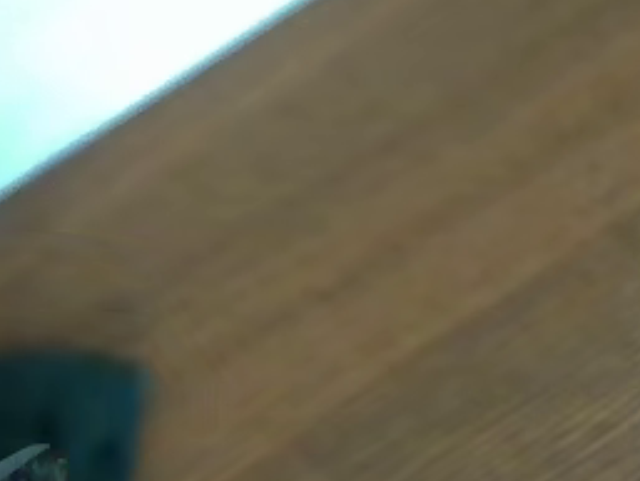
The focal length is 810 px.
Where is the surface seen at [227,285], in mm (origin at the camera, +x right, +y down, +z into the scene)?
(-35, 17, 334)

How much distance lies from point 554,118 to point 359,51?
3.35 inches

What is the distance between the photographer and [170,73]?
1.138 ft

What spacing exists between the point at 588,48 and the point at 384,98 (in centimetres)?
8.5

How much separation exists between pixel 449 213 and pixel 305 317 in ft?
0.227

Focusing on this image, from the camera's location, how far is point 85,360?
1.089 feet

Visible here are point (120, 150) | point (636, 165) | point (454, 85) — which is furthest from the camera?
point (120, 150)

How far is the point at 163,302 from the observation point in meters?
0.340

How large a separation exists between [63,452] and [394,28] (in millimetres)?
204

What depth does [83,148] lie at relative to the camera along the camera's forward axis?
36.0 cm

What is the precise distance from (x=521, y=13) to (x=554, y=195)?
0.077m

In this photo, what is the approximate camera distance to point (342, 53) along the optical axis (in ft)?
1.103

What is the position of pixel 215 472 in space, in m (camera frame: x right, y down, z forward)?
(-0.038, 0.087, 0.323)

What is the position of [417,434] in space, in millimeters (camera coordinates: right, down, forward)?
(37, 72, 304)

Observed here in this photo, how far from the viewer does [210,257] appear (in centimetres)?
33.8

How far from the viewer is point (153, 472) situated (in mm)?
330

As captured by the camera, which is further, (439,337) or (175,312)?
(175,312)

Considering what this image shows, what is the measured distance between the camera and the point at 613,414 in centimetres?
28.5

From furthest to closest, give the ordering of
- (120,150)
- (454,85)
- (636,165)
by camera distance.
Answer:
1. (120,150)
2. (454,85)
3. (636,165)

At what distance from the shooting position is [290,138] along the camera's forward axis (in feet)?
1.104

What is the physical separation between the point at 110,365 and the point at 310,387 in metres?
0.076

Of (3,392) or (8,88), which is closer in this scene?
(8,88)

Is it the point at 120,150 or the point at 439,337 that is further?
the point at 120,150
